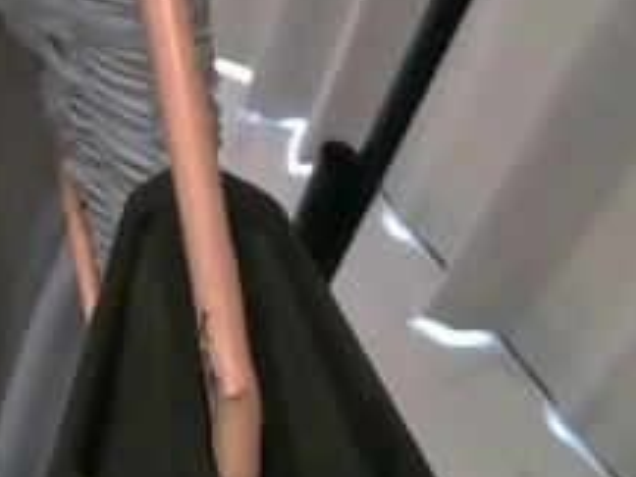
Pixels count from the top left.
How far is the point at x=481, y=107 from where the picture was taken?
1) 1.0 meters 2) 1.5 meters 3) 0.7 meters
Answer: 2)
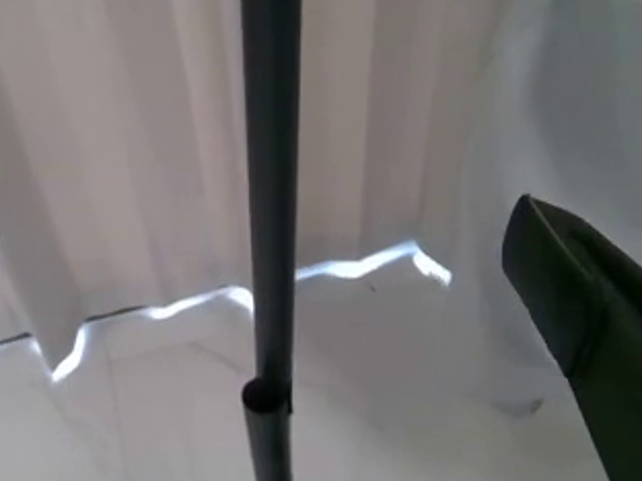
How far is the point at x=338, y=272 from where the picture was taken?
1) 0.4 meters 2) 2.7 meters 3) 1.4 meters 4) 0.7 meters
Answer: 3)
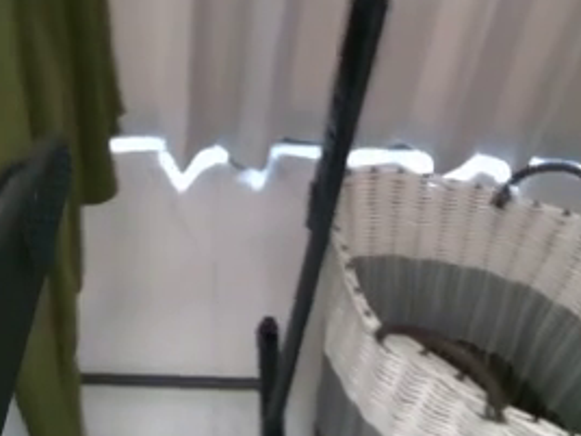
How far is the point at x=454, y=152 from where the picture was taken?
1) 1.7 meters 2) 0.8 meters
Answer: 1)
